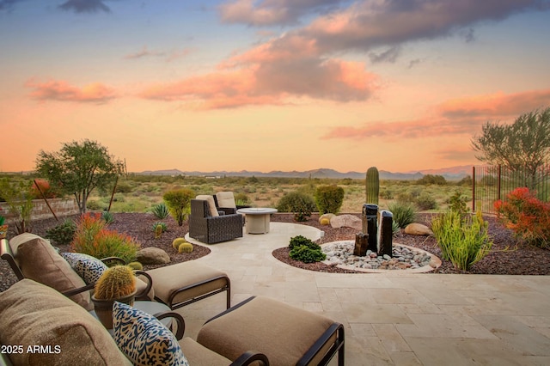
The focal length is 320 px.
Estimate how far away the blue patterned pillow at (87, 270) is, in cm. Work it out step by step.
Edges: (61, 252), (93, 285)
Real size ≈ 38.6 cm
Size in the image = √((93 - 61)² + (285 - 252)²) = 46 px
Depth = focal length · real size / size in the image = 320 · 38.6 / 46 = 268.5 cm
